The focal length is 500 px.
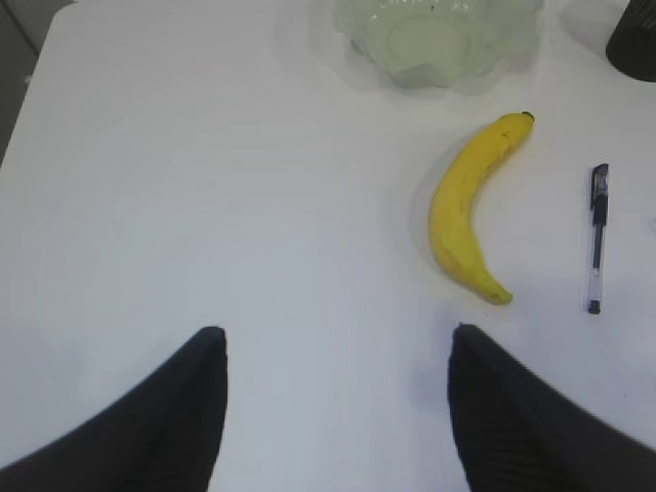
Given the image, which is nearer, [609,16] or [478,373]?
[478,373]

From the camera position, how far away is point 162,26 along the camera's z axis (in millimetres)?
601

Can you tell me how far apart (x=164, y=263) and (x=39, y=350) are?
115 mm

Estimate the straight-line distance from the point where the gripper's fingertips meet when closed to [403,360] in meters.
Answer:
0.287

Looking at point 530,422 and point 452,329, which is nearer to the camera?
point 530,422

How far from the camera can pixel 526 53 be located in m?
0.560

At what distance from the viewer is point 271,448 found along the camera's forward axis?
36.5 cm

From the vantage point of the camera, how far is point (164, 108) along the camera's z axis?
1.756 ft

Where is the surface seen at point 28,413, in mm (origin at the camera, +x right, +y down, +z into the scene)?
(-226, 139, 382)

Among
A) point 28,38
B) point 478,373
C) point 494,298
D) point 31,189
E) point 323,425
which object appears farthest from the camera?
point 28,38

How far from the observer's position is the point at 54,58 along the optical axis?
578 millimetres

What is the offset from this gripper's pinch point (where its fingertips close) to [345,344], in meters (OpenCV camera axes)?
(0.012, 0.060, 0.281)

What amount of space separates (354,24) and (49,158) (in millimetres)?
342

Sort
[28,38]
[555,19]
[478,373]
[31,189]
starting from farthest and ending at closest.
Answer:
[28,38], [555,19], [31,189], [478,373]

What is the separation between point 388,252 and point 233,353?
0.155 metres

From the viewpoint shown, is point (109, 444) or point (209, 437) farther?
point (209, 437)

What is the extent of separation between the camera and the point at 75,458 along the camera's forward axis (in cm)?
6.9

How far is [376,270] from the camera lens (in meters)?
0.433

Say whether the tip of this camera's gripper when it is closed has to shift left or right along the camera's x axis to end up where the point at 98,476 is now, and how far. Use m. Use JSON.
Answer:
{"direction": "left", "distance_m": 0.031}

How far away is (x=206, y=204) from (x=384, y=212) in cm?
16.6

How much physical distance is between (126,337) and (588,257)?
15.35 inches

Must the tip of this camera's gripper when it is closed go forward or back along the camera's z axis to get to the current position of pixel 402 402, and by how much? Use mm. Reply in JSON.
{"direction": "forward", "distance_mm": 257}

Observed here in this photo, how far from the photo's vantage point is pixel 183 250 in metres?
0.448

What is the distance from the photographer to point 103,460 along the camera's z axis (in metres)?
0.068

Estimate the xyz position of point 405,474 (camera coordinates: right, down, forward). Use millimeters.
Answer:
(54, 171, 354)

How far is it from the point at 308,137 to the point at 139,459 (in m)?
0.456

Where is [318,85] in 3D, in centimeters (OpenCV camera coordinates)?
(-1.1, -15.5, 54.6)
